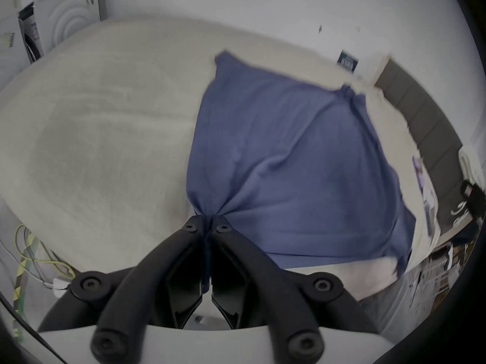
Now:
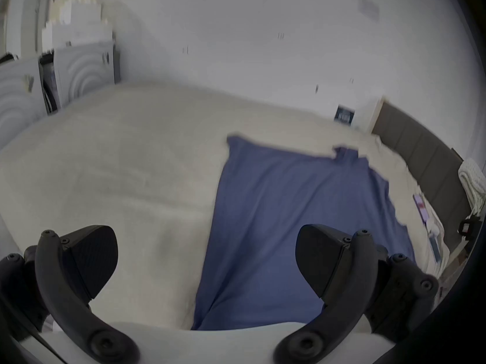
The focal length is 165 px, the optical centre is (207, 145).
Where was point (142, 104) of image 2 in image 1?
[128, 33]
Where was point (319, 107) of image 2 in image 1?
[322, 48]
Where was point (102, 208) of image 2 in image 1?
[78, 128]
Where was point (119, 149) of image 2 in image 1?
[101, 72]
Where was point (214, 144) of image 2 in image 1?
[204, 62]
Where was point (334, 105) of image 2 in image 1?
[337, 50]
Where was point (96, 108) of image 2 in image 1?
[80, 44]
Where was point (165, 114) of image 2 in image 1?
[152, 39]
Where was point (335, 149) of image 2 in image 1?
[333, 85]
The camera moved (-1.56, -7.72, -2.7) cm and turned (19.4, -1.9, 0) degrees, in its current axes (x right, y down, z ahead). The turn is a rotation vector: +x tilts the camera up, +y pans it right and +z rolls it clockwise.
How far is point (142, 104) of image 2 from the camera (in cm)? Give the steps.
Match in image 1: (128, 33)
Lens distortion: too large to triangulate
Depth ≈ 71.4 cm
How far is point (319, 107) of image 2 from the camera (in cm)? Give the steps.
Match in image 1: (322, 48)
Lens distortion: too large to triangulate
Depth ≈ 102.4 cm
